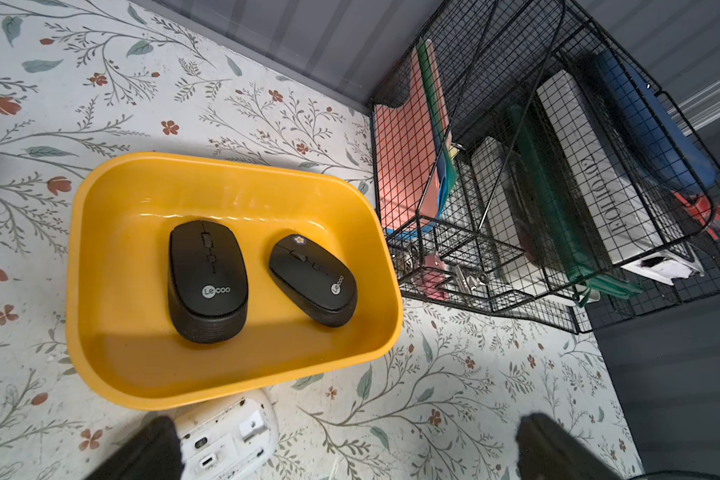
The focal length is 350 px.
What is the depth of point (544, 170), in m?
0.503
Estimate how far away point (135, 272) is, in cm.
27.4
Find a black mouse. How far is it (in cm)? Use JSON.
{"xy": [208, 279], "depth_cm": 27.0}
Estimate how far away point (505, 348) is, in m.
0.473
